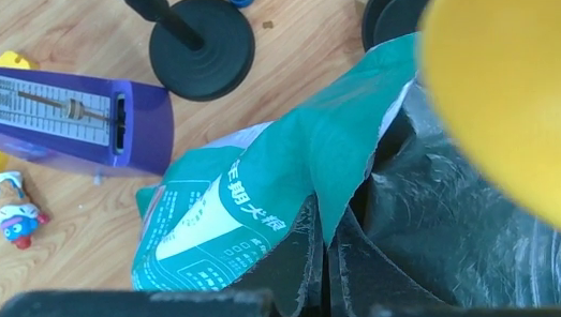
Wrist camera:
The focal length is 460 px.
the point at column 42, row 13 observed depth: 54 cm.
depth at the point at column 98, row 297: 4 cm.
the point at column 38, row 236 z distance from camera: 52 cm.
camera-to-point at column 187, row 34 distance: 44 cm.
farther from lens, the point at column 406, row 293 or the point at column 118, row 101: The point at column 118, row 101.
Euclidean the point at column 118, row 101–the point at column 42, row 13: 18 cm.
the point at column 44, row 262 distance to camera: 51 cm.
